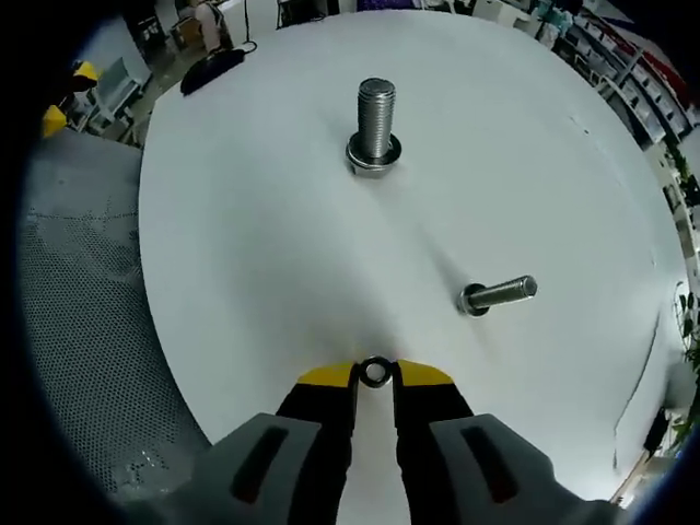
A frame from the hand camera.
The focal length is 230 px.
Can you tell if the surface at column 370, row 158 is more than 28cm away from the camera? no
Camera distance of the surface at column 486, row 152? approximately 16.4cm
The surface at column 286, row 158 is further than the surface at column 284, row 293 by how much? approximately 2.5cm
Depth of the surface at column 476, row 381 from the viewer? approximately 12.1cm
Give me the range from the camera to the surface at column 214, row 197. approximately 15.0cm
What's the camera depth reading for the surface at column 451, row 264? approximately 13.9cm
